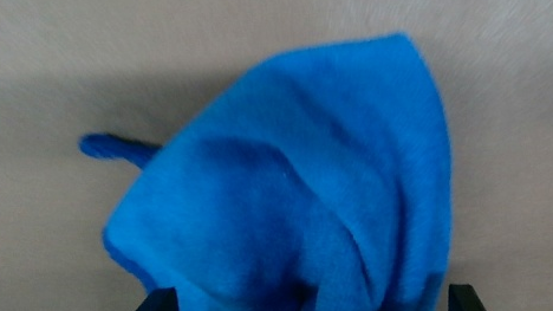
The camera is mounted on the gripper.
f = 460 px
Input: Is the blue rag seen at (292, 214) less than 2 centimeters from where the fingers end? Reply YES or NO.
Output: NO
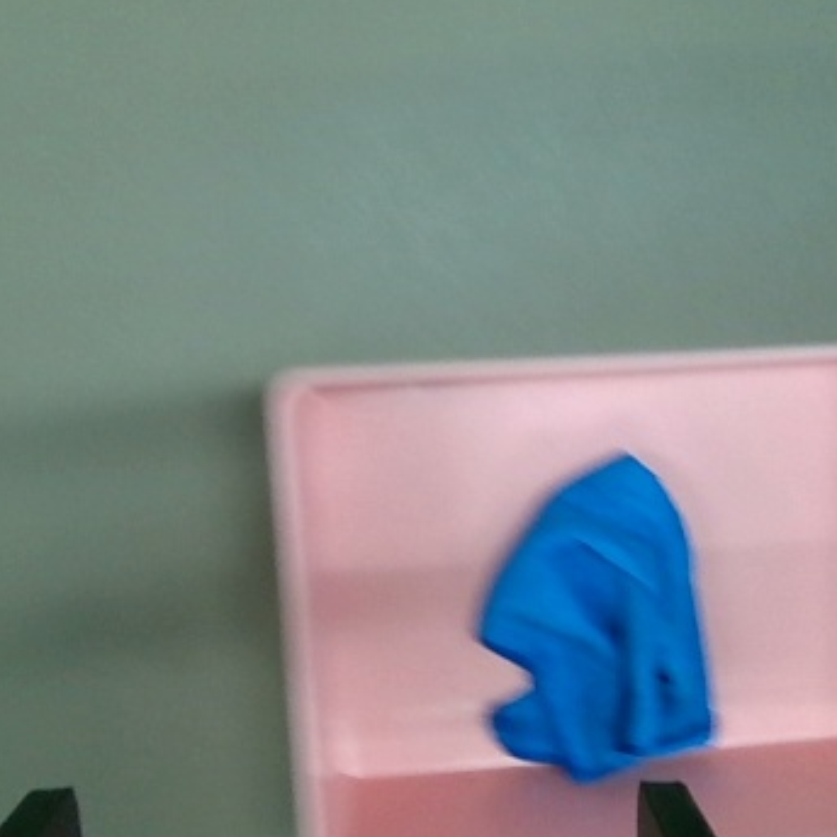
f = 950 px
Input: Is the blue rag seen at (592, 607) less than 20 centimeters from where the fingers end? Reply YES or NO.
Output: NO
